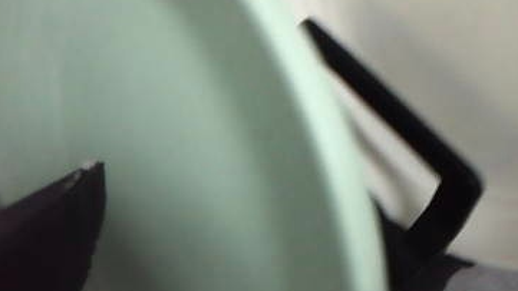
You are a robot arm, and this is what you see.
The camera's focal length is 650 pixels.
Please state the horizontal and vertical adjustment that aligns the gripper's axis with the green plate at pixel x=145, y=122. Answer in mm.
left 59, down 24
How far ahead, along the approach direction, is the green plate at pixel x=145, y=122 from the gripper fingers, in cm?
7.4
